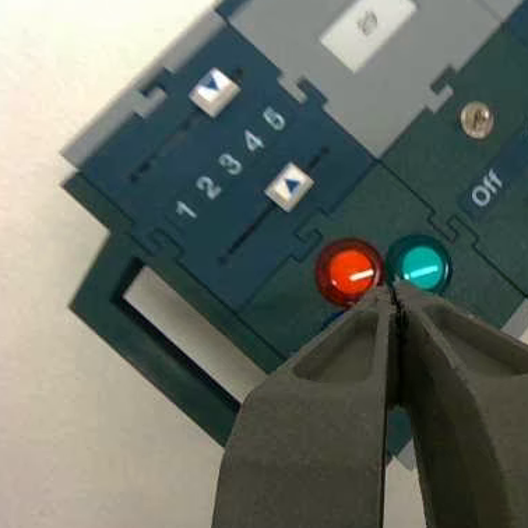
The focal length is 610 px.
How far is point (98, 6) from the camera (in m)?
0.374
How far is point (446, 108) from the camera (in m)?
0.302
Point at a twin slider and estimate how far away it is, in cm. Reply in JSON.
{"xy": [213, 92], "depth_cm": 27.3}
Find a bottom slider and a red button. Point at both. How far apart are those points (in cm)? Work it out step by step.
Bottom slider: pixel (291, 185), depth ≈ 28.3 cm
Red button: pixel (348, 271), depth ≈ 27.7 cm
Offset in the image plane ≈ 4.8 cm
Depth offset = 28.3 − 27.7 = 0.6 cm
Distance = √(offset in the image plane² + depth offset²) = √(4.8² + 0.6²) = 4.8 cm
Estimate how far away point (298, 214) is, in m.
0.286
